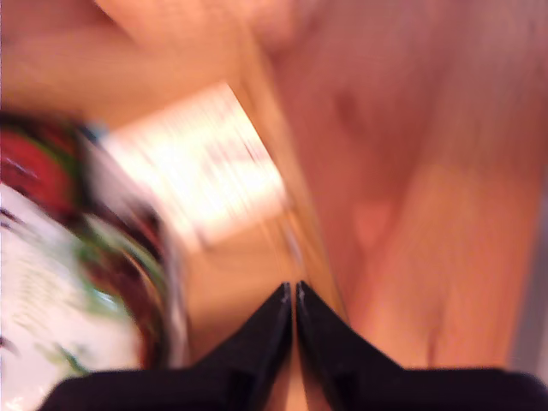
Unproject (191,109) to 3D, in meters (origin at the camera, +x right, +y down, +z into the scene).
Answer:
(-0.053, -0.060, 0.232)

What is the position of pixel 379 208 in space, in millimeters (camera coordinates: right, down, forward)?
(58, -1, 224)

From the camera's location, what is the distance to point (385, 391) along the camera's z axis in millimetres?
53

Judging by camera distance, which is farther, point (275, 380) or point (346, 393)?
point (275, 380)

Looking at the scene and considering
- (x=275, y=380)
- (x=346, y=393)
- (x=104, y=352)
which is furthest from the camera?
(x=104, y=352)

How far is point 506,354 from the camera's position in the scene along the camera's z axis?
211mm

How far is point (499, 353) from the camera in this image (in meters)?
0.21

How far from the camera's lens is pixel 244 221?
22.2 cm

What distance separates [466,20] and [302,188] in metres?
0.15

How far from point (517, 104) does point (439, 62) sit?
0.171ft

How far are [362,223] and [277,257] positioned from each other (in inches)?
2.06

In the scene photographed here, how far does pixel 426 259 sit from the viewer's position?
219mm

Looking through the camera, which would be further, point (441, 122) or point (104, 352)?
point (441, 122)

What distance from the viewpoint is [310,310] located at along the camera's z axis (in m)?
0.11

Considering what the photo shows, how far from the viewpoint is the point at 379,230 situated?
22.2cm

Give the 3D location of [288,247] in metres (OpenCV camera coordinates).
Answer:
(0.005, 0.021, 0.220)

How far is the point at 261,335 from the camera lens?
3.69 inches

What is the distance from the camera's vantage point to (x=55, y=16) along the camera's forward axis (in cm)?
24.0

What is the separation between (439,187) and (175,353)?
0.17 metres

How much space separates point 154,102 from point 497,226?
21.2 cm

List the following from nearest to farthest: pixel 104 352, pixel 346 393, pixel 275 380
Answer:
1. pixel 346 393
2. pixel 275 380
3. pixel 104 352

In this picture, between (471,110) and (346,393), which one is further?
(471,110)

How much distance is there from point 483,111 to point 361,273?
4.74 inches
